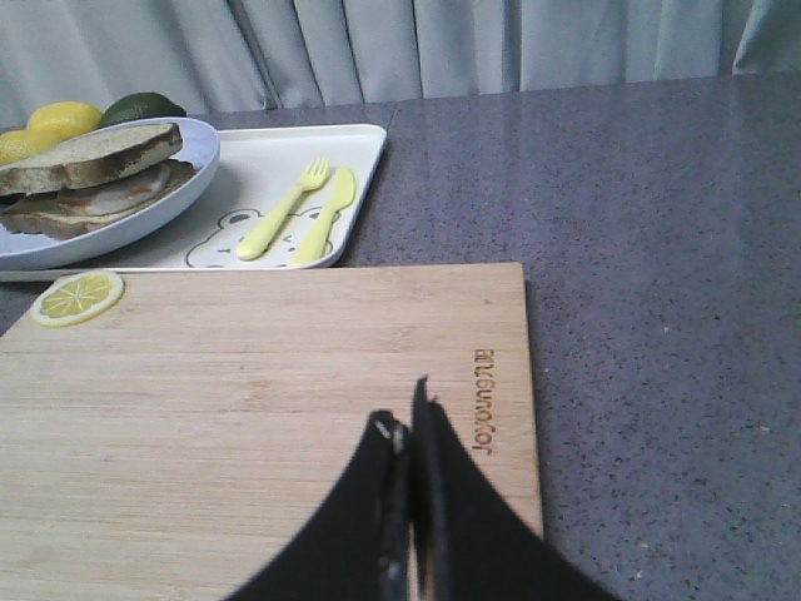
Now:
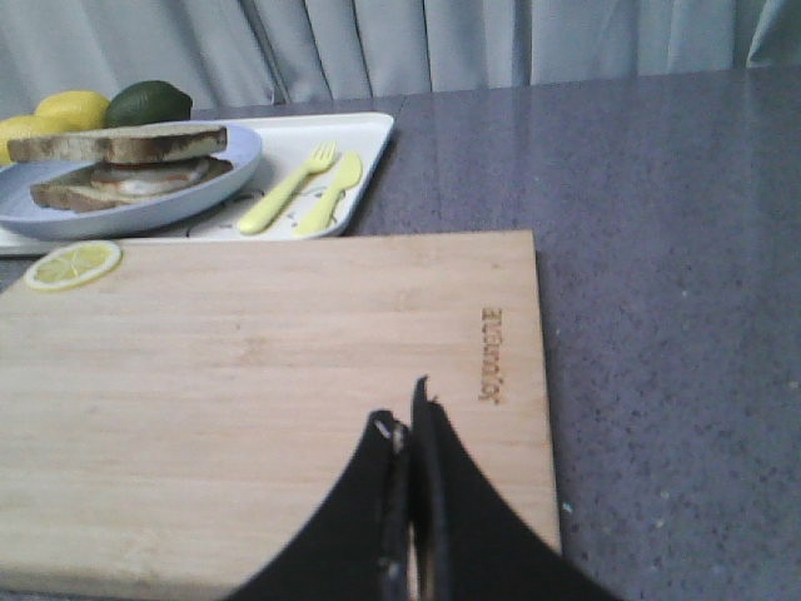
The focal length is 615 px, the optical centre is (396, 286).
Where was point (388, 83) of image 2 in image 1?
[379, 88]
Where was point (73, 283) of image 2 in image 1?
[79, 318]
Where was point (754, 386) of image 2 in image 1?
[728, 430]
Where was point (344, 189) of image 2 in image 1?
[339, 209]
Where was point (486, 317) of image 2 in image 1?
[478, 359]
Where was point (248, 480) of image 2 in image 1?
[259, 534]
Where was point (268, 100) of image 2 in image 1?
[260, 106]
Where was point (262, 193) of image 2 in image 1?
[258, 213]
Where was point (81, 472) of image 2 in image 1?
[102, 525]
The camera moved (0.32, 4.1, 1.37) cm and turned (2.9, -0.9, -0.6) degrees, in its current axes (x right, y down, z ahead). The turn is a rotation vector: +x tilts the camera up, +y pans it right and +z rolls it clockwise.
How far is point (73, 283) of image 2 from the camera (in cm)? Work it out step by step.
Same point in image 1: (79, 318)
Lens distortion: small
Corrected for the turn = (79, 318) rotated by (-2.9, 0.9, 0.6) degrees = (89, 346)
Shift in y = 346 - 283 = 63 px
Pixels from centre = 346 - 286 = 60 px
Depth = (focal length * move down - pixels from centre * move ahead) / shift = (615 * 4.1 - 60 * 1.37) / 63 = (2521.5 - 82.2) / 63 = 2439.3 / 63 = 38.7 cm
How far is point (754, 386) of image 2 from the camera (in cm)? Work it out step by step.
Same point in image 1: (728, 430)
Lens distortion: small
Corrected for the turn = (728, 430) rotated by (-2.9, 0.9, 0.6) degrees = (743, 468)
Shift in y = 468 - 386 = 82 px
Pixels from centre = 468 - 286 = 182 px
Depth = (focal length * move down - pixels from centre * move ahead) / shift = (615 * 4.1 - 182 * 1.37) / 82 = (2521.5 - 249.34) / 82 = 2272.16 / 82 = 27.7 cm
